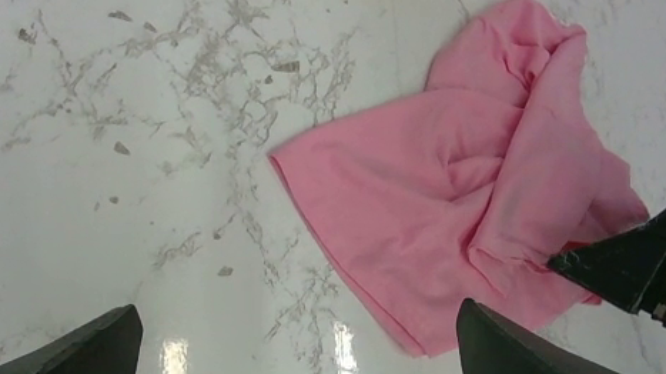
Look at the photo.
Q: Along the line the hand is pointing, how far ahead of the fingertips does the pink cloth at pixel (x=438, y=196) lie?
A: 0.26 m.
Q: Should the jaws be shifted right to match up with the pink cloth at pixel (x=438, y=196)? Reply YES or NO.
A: YES
